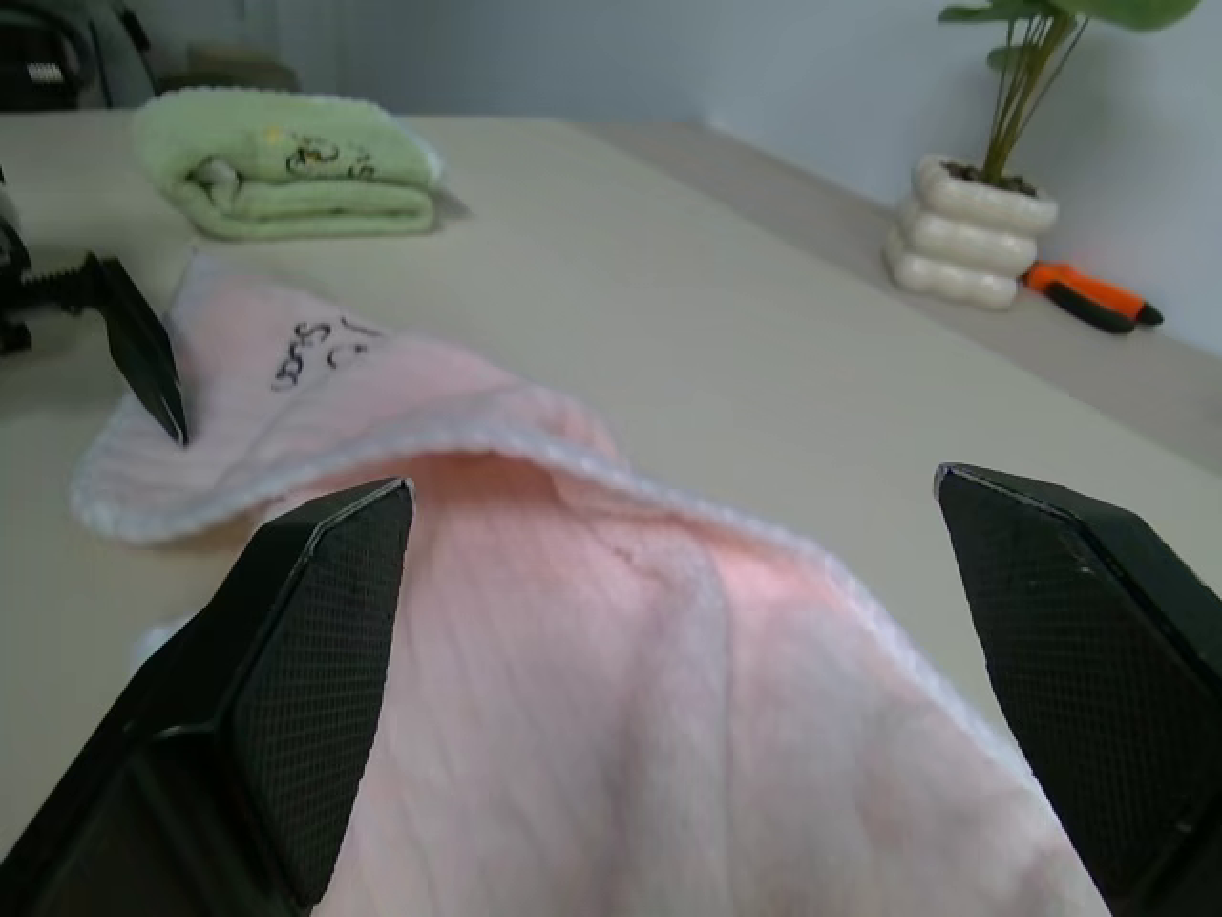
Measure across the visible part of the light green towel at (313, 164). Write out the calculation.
True span ≈ 16.1 cm
Endpoints: (144, 164), (440, 164)
Apparent span = 440 − 144 = 296 px
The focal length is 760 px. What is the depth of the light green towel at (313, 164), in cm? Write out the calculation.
Depth = focal length × true span / apparent span = 760 × 16.1 / 296 = 41.3 cm
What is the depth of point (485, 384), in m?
0.269
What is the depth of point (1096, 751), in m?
0.070
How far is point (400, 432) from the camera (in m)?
0.207
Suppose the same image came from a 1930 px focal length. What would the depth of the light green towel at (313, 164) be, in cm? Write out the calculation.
Depth = focal length × true span / apparent span = 1930 × 16.1 / 296 = 105.0 cm
